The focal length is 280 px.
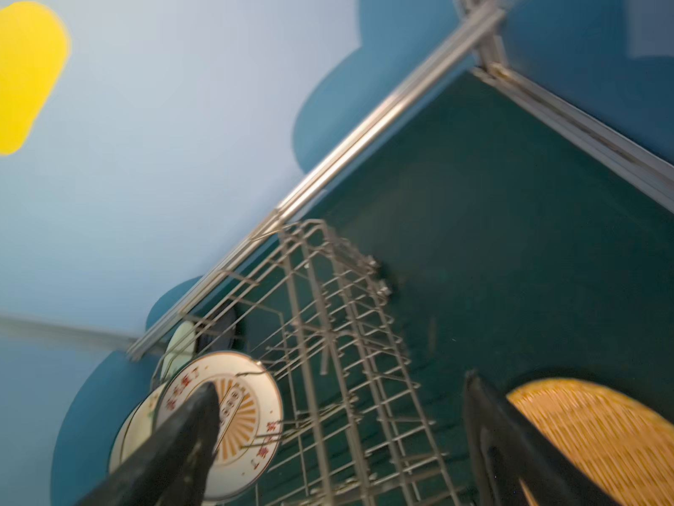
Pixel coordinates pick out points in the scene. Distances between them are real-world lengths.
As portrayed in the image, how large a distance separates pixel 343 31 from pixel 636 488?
0.61 metres

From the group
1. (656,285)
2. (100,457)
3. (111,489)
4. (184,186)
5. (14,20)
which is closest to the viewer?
(111,489)

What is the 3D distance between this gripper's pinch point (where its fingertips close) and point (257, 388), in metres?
0.46

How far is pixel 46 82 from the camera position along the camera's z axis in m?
0.40

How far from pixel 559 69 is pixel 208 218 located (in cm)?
70.3

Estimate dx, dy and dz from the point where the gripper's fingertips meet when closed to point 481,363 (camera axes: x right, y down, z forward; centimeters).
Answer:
(18.2, 8.3, 26.8)

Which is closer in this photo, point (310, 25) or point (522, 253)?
point (522, 253)

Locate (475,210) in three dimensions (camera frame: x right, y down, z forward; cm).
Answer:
(21.0, -6.3, 43.2)

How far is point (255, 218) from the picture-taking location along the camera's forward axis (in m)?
0.69

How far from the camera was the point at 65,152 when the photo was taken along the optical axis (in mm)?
475

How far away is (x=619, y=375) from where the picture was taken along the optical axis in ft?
0.95

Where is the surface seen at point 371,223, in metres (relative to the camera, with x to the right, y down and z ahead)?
(0.068, -0.057, 0.558)

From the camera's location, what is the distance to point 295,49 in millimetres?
454

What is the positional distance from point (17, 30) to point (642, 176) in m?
0.81

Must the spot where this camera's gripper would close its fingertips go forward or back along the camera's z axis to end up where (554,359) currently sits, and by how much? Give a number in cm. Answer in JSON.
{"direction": "forward", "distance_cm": 22.6}

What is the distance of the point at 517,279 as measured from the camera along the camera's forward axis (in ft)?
1.21

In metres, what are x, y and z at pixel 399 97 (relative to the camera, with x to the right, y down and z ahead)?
(0.115, -0.270, 0.508)

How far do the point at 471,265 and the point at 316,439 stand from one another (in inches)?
11.53

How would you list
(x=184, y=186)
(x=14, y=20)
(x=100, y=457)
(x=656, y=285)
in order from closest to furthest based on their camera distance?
(x=656, y=285) < (x=14, y=20) < (x=184, y=186) < (x=100, y=457)

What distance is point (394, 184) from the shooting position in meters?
0.55

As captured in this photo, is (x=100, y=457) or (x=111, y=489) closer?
(x=111, y=489)

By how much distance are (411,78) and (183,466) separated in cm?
57.2

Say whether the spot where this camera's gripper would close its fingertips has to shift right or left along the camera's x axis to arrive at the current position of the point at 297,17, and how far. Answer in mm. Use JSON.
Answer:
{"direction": "left", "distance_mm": 60}

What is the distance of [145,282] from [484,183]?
827 mm

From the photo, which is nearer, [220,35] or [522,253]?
[522,253]

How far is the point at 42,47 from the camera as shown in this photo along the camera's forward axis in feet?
1.21

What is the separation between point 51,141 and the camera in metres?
0.46
